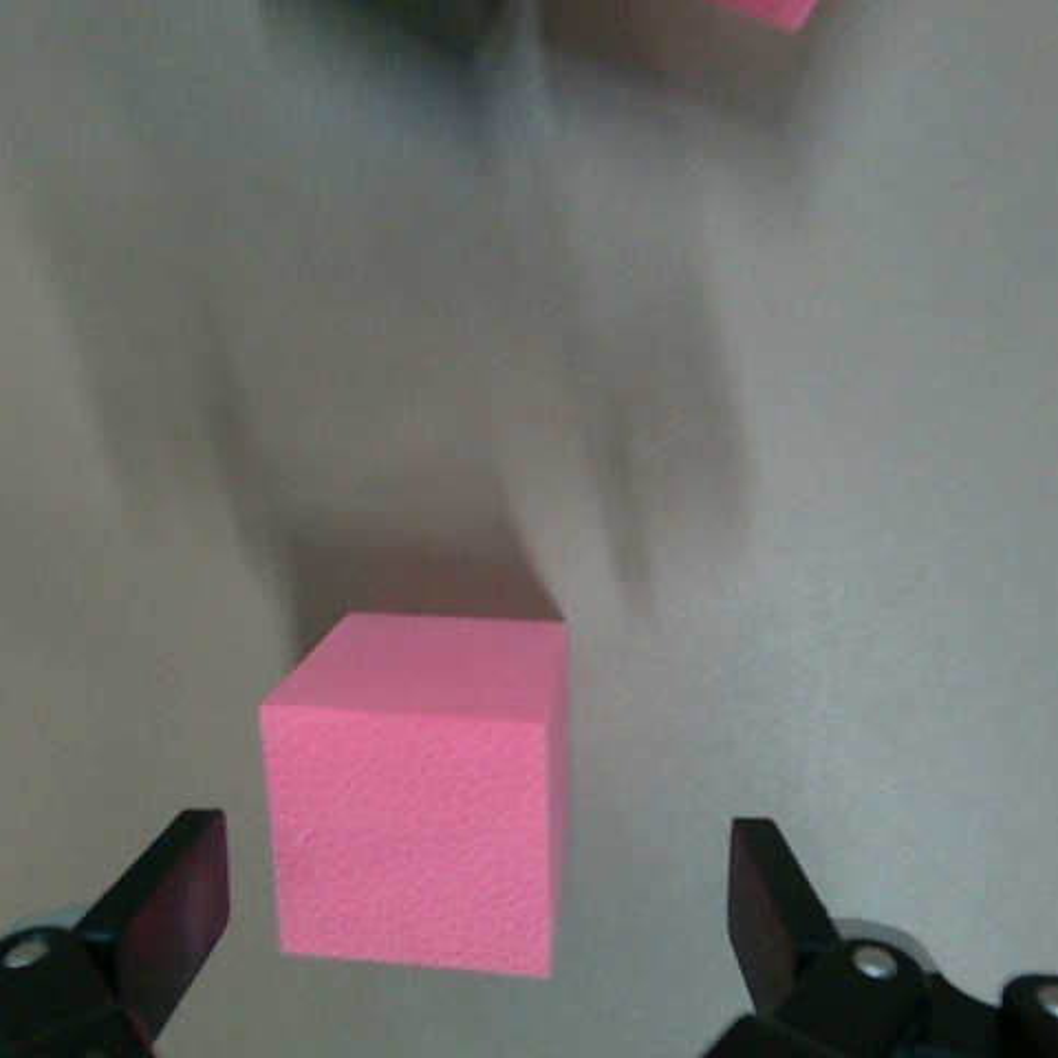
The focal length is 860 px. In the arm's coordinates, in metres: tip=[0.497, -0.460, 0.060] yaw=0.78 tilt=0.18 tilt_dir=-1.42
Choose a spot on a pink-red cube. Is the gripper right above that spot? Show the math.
Pink-red cube: pixel (417, 792)
Spot straight below the gripper: (486, 837)
Gap right in the image ≈ -0.013 m
Gap up in the image ≈ 0.011 m
Image right, in the arm's axes = (cos(yaw), sin(yaw)) = (cos(0.78), sin(0.78)) = (0.711, 0.703)
Image up, in the arm's axes = (-sin(yaw), cos(yaw)) = (-0.703, 0.711)
Move = gap right · image right + gap up · image up = -0.013 · (0.711, 0.703) + 0.011 · (-0.703, 0.711) = (-0.017, -0.001) m
New position = tip + move = (0.497, -0.460) + (-0.017, -0.001) = (0.480, -0.461) m
Distance to move = √((-0.017)² + (-0.001)²) = 0.017 m
Lined up (within 0.02 m)? 0.017 < 0.02, so yes
